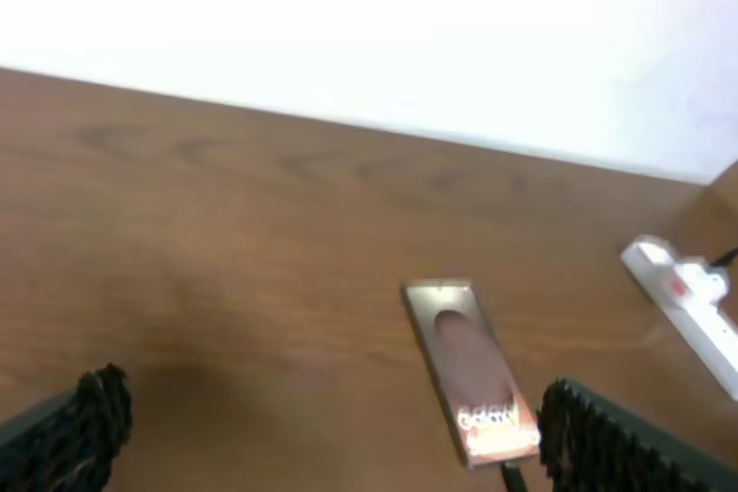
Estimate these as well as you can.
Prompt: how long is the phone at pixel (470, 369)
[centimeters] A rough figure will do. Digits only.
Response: 17

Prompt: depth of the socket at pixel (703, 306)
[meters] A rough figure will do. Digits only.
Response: 0.50

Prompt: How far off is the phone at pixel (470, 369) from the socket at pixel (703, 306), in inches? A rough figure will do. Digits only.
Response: 13

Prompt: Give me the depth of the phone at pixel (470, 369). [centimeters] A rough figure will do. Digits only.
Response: 37

